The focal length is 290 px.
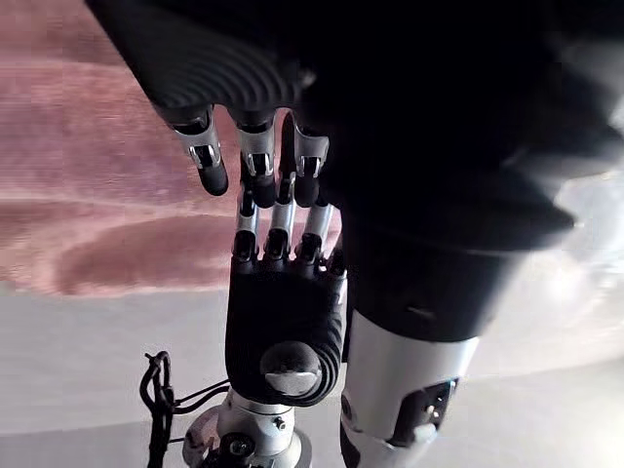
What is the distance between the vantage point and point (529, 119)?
0.206ft

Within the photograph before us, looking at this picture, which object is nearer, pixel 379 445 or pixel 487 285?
pixel 487 285

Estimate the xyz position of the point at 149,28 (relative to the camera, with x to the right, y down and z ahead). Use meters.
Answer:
(-0.041, -0.052, 0.071)

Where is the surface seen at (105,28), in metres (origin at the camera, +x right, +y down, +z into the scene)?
(-0.056, -0.056, 0.076)

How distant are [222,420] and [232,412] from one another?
0.014m

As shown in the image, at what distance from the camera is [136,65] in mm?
89

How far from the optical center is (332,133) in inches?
3.62

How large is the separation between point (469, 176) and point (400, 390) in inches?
3.81

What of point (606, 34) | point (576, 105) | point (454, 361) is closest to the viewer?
point (606, 34)

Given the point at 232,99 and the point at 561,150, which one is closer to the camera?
the point at 561,150

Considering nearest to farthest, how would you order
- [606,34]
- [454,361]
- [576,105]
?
[606,34]
[576,105]
[454,361]

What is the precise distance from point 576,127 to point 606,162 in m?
0.015

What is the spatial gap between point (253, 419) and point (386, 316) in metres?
0.178

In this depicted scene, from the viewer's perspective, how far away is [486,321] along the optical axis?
10.7 cm

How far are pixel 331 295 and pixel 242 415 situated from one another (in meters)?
0.139

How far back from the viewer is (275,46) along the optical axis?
7.4cm

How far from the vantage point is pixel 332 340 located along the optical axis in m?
0.163

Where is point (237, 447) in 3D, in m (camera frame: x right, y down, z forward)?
(-0.065, 0.160, 0.231)

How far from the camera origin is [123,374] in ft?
1.687

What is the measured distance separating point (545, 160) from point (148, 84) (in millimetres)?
116

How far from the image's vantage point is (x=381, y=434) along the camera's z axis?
5.66 inches

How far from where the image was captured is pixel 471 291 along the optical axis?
0.291 ft
